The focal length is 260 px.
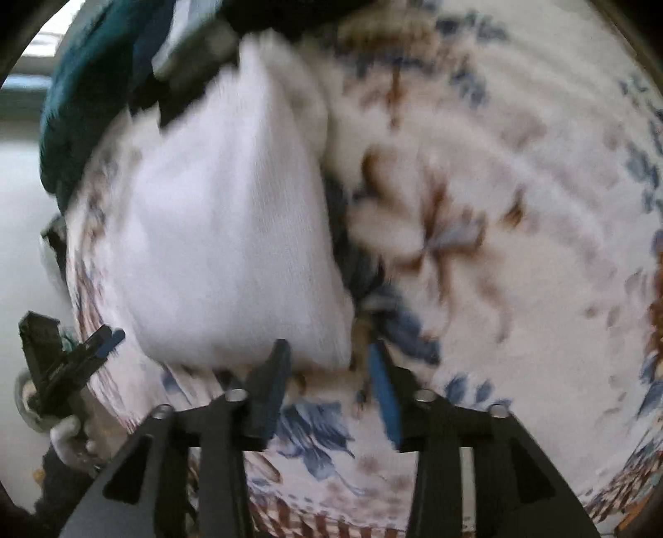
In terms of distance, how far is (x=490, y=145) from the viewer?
0.403 ft

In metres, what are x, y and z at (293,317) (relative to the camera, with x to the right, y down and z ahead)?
(-0.020, 0.017, 0.123)

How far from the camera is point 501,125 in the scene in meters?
0.12

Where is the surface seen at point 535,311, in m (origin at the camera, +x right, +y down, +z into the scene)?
(0.133, 0.018, 0.129)

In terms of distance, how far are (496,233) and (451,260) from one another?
0.117ft

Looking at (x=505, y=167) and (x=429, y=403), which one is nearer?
(x=429, y=403)

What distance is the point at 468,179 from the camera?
5.16 inches

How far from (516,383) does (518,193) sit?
0.423ft

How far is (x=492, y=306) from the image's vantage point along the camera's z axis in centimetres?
13.8

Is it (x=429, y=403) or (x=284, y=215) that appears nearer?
(x=429, y=403)

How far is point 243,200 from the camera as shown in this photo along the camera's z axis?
0.354 feet

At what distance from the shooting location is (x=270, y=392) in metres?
0.08

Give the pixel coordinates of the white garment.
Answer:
(232, 224)

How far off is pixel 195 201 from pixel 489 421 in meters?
0.16

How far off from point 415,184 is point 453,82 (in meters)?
0.09

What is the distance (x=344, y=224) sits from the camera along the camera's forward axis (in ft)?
0.51

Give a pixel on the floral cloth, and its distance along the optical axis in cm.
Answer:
(497, 207), 12.8 cm

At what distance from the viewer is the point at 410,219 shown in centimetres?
14.4

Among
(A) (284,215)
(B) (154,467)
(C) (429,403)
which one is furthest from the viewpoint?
(A) (284,215)
